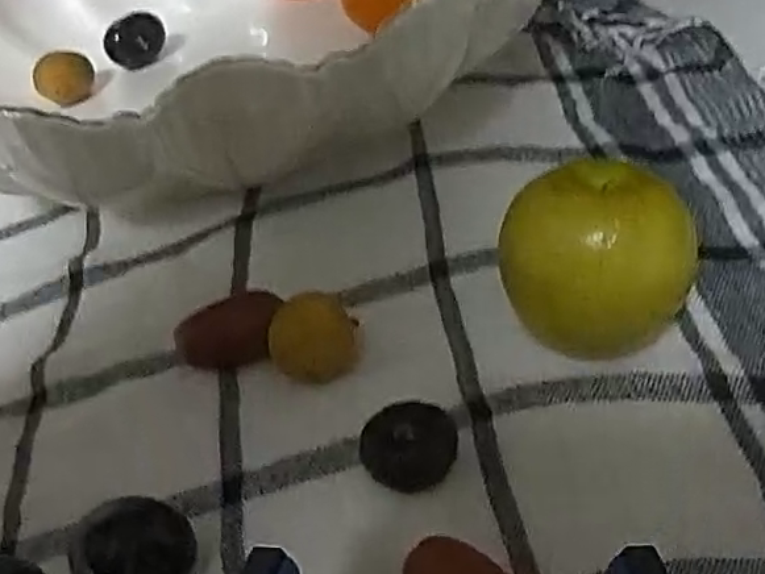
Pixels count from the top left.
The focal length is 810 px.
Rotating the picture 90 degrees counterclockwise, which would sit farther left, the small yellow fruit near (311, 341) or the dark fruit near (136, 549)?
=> the small yellow fruit
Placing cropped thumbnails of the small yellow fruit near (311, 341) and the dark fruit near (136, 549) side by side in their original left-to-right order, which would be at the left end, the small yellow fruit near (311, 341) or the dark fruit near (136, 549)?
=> the dark fruit
